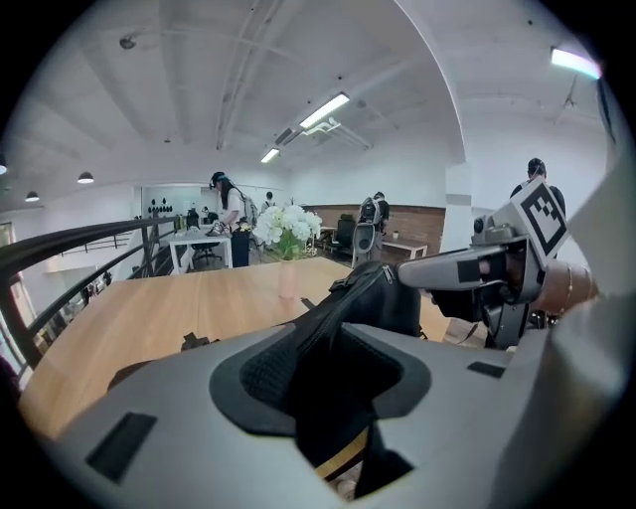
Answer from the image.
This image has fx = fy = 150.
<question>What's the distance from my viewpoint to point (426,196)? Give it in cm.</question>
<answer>226.8 centimetres</answer>
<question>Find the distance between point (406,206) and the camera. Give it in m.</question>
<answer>2.606 metres</answer>
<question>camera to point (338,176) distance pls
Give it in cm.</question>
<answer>377.3 centimetres</answer>
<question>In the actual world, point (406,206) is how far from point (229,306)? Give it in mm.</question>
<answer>3162 millimetres</answer>
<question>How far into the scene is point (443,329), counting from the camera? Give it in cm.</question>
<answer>32.8 centimetres</answer>
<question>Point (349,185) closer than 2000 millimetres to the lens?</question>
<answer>No</answer>
